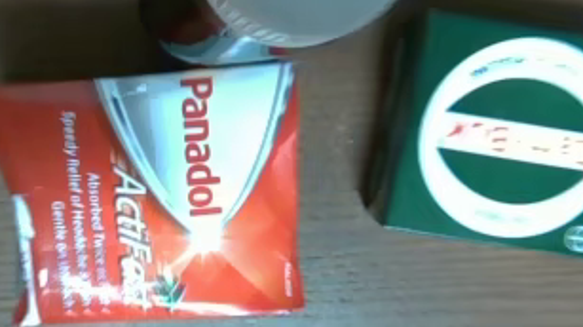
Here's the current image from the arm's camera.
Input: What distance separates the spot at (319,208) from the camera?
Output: 20.7 cm.
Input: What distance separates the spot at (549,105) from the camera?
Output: 18.7 cm.
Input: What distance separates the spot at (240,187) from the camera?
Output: 16.8 cm.
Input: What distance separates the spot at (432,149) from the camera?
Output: 18.4 cm.
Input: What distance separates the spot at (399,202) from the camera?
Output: 18.6 cm.
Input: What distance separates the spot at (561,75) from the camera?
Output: 18.7 cm.
